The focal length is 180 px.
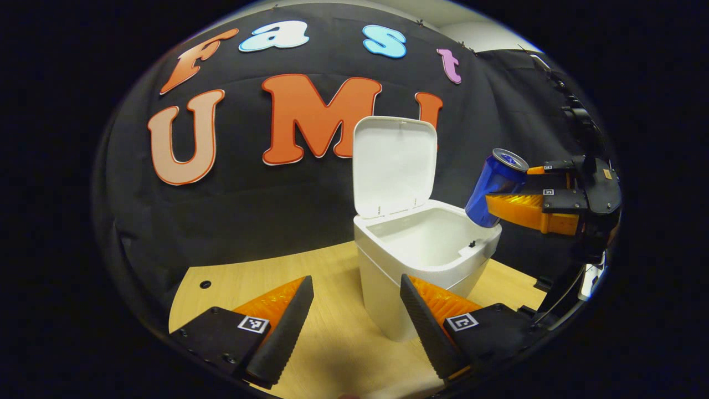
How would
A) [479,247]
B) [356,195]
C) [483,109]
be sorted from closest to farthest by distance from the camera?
[479,247] → [356,195] → [483,109]

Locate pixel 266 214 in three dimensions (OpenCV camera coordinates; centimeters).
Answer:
(-27.5, 3.8, 51.0)

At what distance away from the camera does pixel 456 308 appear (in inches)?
3.08

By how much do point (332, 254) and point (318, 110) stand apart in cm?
56.3

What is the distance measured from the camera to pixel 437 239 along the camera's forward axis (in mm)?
366

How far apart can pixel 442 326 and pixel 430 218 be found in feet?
1.094

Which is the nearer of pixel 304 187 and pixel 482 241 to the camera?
pixel 482 241

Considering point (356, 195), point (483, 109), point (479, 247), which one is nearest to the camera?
point (479, 247)

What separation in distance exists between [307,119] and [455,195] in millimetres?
684

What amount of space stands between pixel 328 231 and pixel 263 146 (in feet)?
1.333

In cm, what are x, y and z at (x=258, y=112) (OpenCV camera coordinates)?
(-25.2, -27.3, 36.2)

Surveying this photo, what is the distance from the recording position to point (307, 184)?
53.4cm

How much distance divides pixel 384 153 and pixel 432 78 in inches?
19.69

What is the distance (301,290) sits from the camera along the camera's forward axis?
11.2 cm

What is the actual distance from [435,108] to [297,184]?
587 millimetres

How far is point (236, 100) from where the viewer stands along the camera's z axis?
1.021ft

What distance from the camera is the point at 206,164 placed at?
346 mm

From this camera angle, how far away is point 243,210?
18.36 inches

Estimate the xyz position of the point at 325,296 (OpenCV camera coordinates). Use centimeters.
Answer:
(-7.8, 28.9, 41.9)

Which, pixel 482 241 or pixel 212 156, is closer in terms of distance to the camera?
pixel 482 241

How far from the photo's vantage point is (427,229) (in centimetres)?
38.5

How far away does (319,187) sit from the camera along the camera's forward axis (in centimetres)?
55.7

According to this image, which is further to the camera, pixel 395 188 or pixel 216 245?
pixel 216 245
